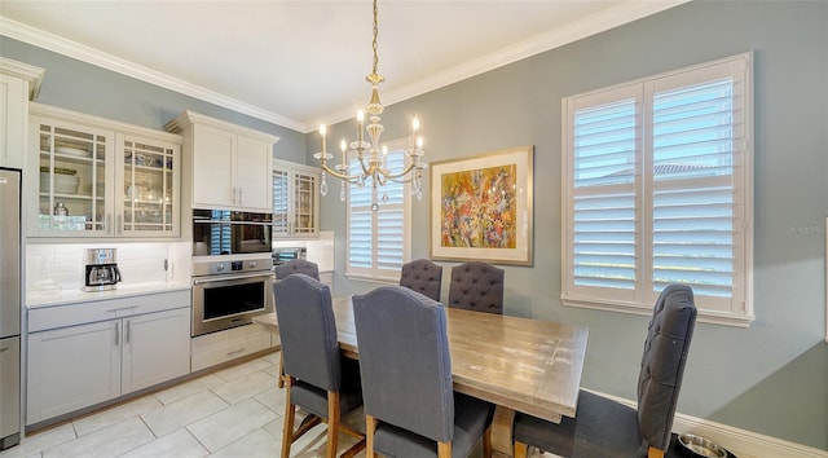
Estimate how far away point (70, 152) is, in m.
2.553
